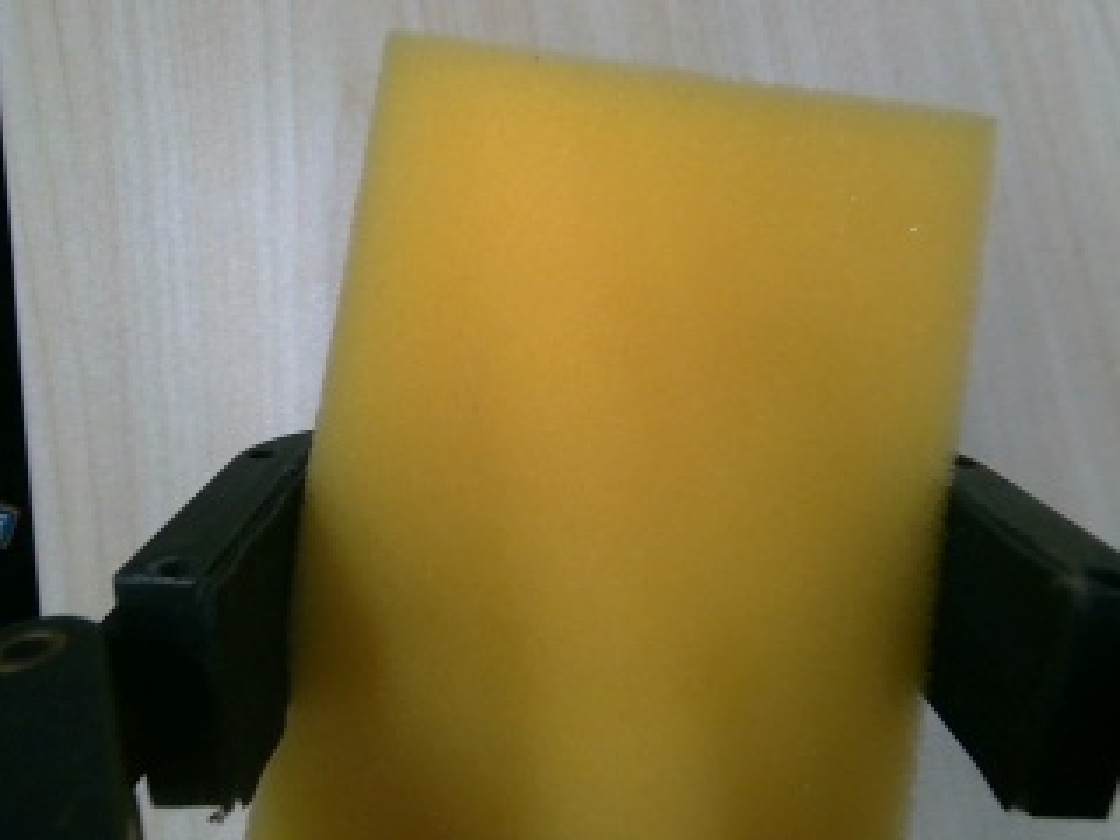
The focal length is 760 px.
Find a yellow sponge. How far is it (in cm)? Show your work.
Position in the image: (638, 421)
Edges: (316, 433), (937, 519)
Apparent size = sqrt((937 - 316)^2 + (519 - 433)^2) = 627 px
Actual size: about 6.6 cm
Distance = focal length * actual size / apparent size = 760 * 6.6 / 627 = 8.0 cm
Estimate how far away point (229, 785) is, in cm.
6.9
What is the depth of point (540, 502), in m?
0.077
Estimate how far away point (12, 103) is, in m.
0.148
